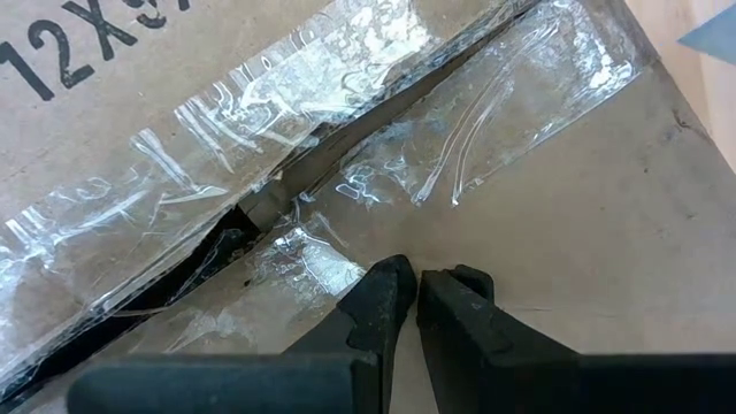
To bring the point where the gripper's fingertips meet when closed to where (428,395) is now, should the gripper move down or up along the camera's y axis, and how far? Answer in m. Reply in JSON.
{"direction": "down", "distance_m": 0.035}

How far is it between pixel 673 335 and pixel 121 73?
175mm

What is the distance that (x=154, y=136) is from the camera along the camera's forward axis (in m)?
0.10

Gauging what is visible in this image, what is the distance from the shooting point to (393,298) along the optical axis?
0.266ft

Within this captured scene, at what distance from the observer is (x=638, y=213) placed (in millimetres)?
113

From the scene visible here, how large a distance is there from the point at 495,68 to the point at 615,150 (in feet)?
0.15

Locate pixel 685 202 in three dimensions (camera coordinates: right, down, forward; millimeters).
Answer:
(96, -2, 112)

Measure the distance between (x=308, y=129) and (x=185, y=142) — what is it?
0.03 metres

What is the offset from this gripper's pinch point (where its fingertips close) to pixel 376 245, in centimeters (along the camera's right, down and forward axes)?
(-0.8, -0.9, 0.1)

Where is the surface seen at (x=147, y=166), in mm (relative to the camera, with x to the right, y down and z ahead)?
(-58, -12, 96)

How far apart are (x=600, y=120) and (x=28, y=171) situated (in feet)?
0.52

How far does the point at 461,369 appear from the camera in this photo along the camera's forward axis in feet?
0.22

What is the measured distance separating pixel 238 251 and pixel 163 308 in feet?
0.09

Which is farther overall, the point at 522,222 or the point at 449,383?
the point at 522,222

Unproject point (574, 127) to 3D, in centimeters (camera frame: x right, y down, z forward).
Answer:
(6.2, -2.5, 11.2)

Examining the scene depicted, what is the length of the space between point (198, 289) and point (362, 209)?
52 mm

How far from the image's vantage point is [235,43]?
9.9cm

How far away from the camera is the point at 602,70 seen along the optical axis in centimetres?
11.2

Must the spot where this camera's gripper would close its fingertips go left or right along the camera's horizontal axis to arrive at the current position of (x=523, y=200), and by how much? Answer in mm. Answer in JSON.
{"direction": "right", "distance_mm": 36}

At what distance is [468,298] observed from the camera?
79 millimetres

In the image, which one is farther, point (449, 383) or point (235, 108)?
point (235, 108)

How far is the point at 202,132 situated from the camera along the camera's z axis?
9.7 centimetres

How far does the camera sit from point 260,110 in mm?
98

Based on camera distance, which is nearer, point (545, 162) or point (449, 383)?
point (449, 383)

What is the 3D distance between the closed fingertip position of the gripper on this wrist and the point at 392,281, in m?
0.02
